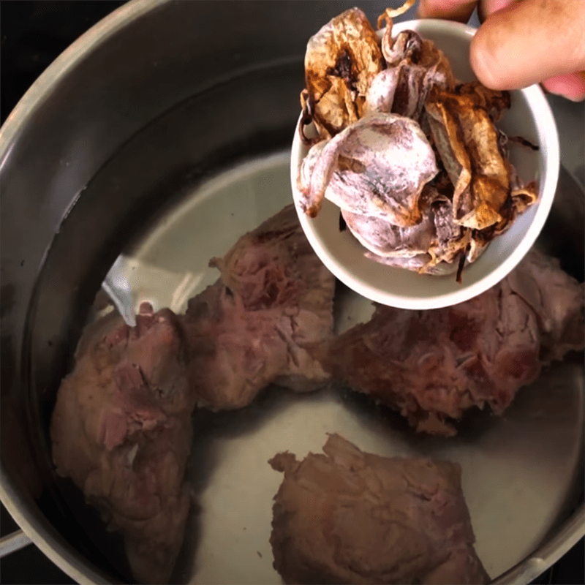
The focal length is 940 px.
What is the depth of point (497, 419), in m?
0.402
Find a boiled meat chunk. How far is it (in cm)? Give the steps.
Pixel: (261, 316)
Opposite edges: (220, 409), (296, 214)
Apparent span = sqrt((296 - 220)^2 + (409 - 214)^2) = 209 px
Physical span ≈ 9.1 cm
Depth = focal length * physical span / apparent span = 940 * 9.1 / 209 = 40.9 cm
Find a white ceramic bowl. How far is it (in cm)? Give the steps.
Pixel: (499, 250)
Opposite edges: (365, 296), (538, 88)
Apparent span = sqrt((538 - 365)^2 + (296 - 88)^2) = 271 px
Physical span ≈ 9.4 cm
Depth = focal length * physical span / apparent span = 940 * 9.4 / 271 = 32.6 cm
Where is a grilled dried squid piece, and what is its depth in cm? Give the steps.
Pixel: (472, 151)
Opposite edges: (460, 88), (486, 227)
Apparent span = sqrt((486 - 460)^2 + (227 - 88)^2) = 141 px
Physical span ≈ 4.5 cm
Depth = focal length * physical span / apparent span = 940 * 4.5 / 141 = 30.0 cm
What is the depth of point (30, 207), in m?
0.395
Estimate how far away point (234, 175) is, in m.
0.446
